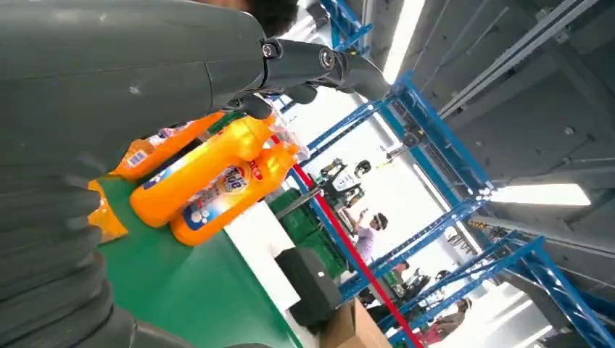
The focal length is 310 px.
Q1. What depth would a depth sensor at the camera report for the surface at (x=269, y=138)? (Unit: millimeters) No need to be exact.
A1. about 554 millimetres

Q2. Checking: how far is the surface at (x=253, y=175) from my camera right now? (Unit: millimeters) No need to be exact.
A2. about 555 millimetres

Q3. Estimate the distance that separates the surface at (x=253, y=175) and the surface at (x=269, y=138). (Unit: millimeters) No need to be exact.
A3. about 71 millimetres

